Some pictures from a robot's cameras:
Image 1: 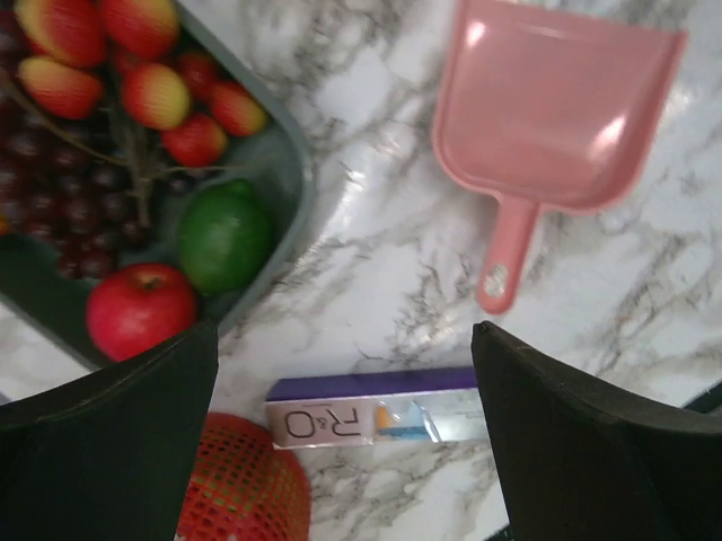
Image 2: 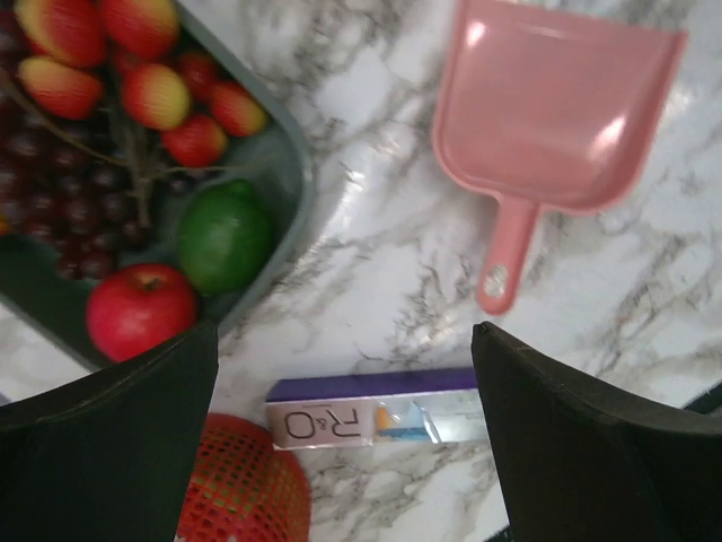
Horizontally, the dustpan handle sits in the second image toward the right.
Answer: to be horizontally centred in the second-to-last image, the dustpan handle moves left.
